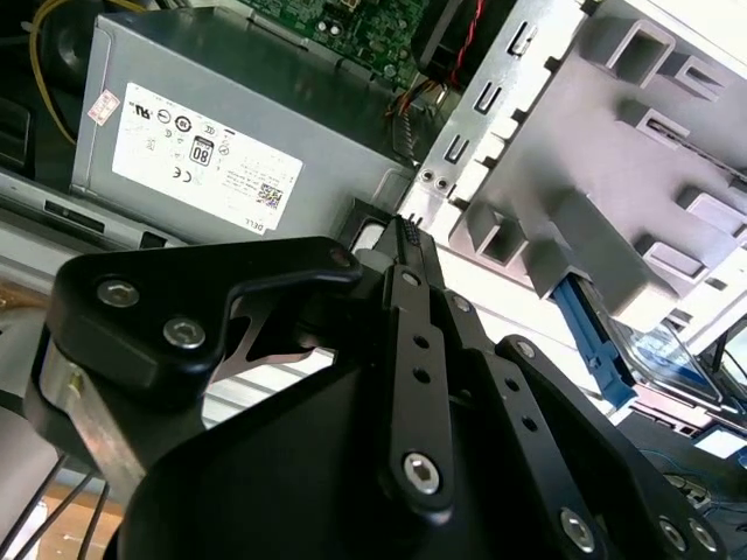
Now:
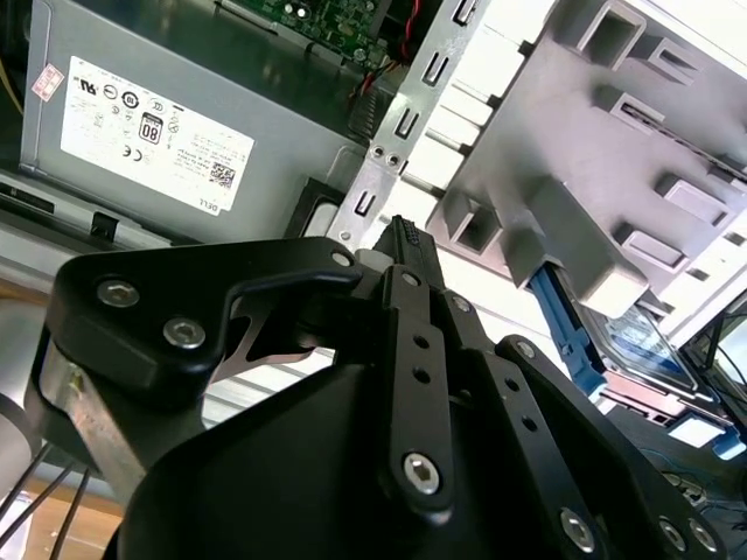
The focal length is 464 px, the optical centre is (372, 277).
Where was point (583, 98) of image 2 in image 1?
[607, 113]
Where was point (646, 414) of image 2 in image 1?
[673, 426]
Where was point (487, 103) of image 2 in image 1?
[512, 117]
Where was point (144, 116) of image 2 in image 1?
[195, 139]
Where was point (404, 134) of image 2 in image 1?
[454, 159]
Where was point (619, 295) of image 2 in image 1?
[649, 309]
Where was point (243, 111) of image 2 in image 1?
[293, 135]
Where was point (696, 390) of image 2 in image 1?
[721, 401]
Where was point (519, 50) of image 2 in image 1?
[545, 66]
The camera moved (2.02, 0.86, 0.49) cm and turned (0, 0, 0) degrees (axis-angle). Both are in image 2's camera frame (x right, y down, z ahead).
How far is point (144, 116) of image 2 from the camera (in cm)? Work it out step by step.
Match in image 1: (195, 139)
Lens distortion: small
Corrected for the turn = (195, 139) rotated by (0, 0, 0) degrees = (195, 139)
Parallax in x = 195 - 144 = 51 px
Pixels from centre = 195 - 372 = -177 px
Depth = (focal length * move right - pixels from centre * move ahead) / parallax = (464 * 2.02 - (-177) * 0.49) / 51 = (937.28 - (-86.73)) / 51 = 1024.01 / 51 = 20.1 cm
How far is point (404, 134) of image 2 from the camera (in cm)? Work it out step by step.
Match in image 1: (454, 159)
Lens distortion: small
Corrected for the turn = (454, 159) rotated by (0, 0, 0) degrees = (454, 159)
Parallax in x = 454 - 404 = 50 px
Pixels from centre = 454 - 372 = 82 px
Depth = (focal length * move right - pixels from centre * move ahead) / parallax = (464 * 2.02 - 82 * 0.49) / 50 = (937.28 - 40.18) / 50 = 897.1 / 50 = 17.9 cm
